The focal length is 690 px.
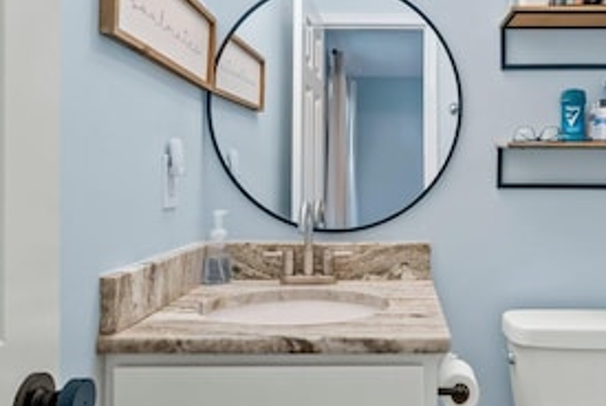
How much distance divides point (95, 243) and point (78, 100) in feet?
0.79

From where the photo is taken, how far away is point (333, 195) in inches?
73.3

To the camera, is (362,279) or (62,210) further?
(362,279)

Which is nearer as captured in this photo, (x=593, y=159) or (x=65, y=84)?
(x=65, y=84)

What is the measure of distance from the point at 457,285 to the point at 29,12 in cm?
136

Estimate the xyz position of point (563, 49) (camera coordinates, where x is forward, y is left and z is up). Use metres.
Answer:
(1.75, -0.69, 0.40)

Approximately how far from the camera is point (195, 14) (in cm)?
166

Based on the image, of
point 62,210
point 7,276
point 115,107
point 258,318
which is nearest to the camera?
point 7,276

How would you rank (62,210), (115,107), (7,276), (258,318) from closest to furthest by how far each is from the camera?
1. (7,276)
2. (62,210)
3. (115,107)
4. (258,318)

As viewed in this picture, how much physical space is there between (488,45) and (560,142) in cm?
34

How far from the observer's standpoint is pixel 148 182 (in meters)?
1.46

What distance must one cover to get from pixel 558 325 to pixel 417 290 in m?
0.34

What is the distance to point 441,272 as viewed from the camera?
5.96ft

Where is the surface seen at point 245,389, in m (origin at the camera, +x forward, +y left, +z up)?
(1.21, 0.09, -0.31)

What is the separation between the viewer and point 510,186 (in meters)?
1.78

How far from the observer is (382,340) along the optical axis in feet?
3.83

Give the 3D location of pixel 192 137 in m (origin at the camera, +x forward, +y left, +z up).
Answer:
(1.79, 0.26, 0.16)

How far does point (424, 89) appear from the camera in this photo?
71.3 inches

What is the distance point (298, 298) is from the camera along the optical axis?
171 centimetres

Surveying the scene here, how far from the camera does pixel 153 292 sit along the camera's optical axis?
1.41 metres

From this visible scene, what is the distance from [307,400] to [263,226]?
2.47 feet

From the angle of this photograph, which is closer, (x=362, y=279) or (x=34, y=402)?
(x=34, y=402)

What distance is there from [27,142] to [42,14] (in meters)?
0.13
